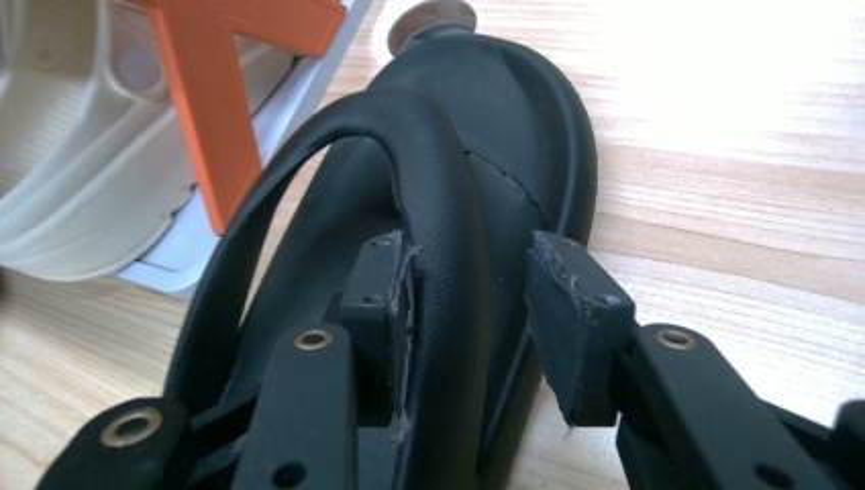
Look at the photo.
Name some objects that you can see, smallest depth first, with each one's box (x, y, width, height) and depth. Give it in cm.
orange plastic part: [139, 0, 208, 235]; 17.2 cm
white plastic clog: [0, 0, 294, 282]; 17.8 cm

